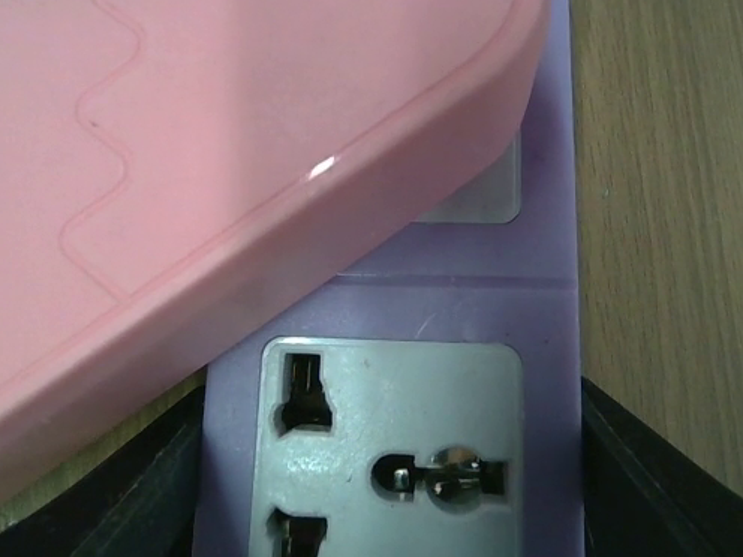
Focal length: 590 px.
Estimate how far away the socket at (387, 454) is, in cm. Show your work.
Physical size ≈ 3.4 cm
Edge pixels: (256, 454), (521, 456)
Size in pixels = sqrt((521 - 256)^2 + (456 - 454)^2) = 265 px
Depth = focal length * physical size / size in pixels = 590 * 3.4 / 265 = 7.6 cm
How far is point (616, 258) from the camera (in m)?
0.132
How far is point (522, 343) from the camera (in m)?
0.076
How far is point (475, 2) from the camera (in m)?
0.053
